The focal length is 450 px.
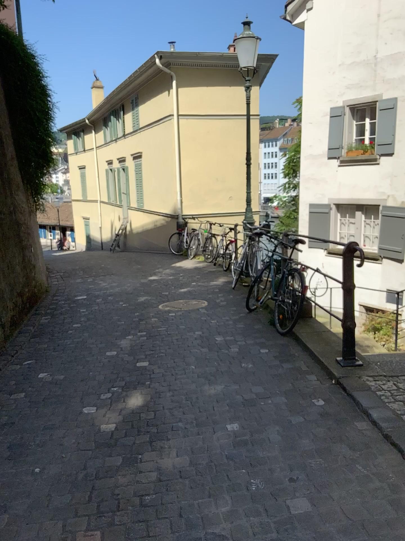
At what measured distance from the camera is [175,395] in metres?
3.32

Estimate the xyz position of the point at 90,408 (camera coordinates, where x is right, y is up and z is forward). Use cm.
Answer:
(-79, -98, 320)

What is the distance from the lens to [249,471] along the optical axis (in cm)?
233

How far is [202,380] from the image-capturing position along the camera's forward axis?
3564 millimetres

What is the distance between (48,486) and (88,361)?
1.91 m

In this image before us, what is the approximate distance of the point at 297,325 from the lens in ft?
15.7

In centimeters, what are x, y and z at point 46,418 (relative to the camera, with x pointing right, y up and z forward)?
(-107, -102, 309)

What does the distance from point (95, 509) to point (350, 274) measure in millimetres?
2317

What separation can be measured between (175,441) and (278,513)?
840 millimetres

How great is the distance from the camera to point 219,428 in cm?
279

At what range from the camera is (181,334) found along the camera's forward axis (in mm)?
4941

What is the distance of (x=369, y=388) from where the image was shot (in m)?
3.12

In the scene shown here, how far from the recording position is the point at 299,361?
3.84m

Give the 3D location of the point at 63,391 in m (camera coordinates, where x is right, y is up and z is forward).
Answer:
(-1.09, -0.95, 3.54)

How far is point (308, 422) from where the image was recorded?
9.10 feet

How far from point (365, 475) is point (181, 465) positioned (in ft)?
3.06
